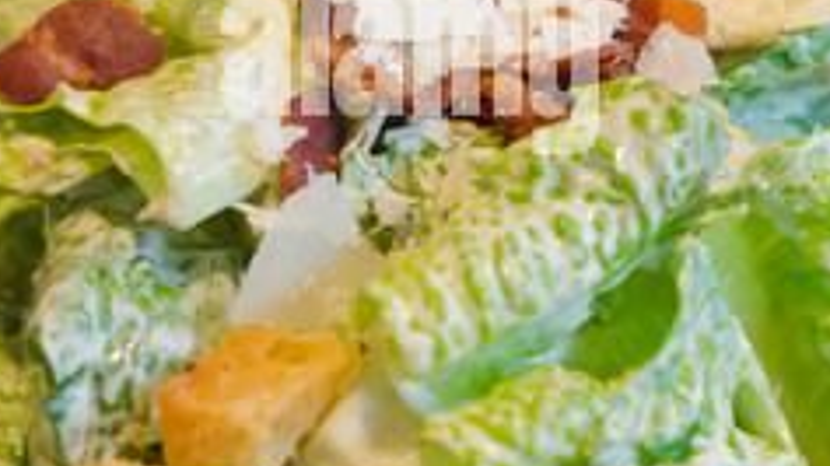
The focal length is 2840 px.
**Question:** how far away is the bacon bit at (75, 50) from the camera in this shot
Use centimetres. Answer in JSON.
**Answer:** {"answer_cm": 36.2}

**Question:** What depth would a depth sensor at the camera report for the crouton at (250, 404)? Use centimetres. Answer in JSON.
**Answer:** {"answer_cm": 32.6}

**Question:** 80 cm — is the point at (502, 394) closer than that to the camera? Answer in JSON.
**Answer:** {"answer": true}

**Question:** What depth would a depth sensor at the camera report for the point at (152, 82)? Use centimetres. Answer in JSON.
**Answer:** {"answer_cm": 35.7}

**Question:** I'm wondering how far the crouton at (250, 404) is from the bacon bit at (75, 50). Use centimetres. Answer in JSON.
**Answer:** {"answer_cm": 6.0}

